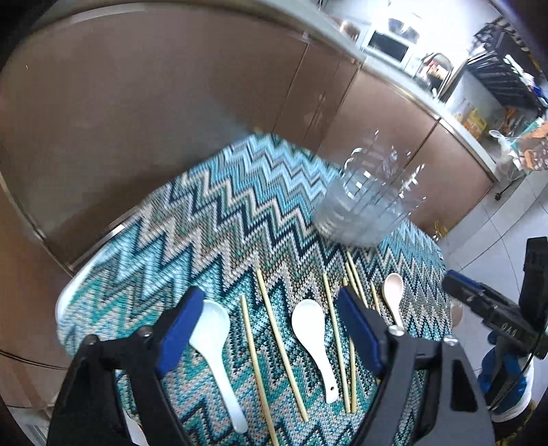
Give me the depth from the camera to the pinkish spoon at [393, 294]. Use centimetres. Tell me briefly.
28.3 cm from the camera.
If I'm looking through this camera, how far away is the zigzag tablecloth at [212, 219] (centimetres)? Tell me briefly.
The zigzag tablecloth at [212, 219] sits about 28.2 cm away.
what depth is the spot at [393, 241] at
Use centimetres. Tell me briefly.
Looks like 38.5 cm.
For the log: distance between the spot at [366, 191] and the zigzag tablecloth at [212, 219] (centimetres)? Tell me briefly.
roughly 20.9 cm
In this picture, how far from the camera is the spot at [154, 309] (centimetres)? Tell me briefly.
18.6 cm.
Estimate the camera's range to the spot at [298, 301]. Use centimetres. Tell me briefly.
I'd estimate 24.8 cm.
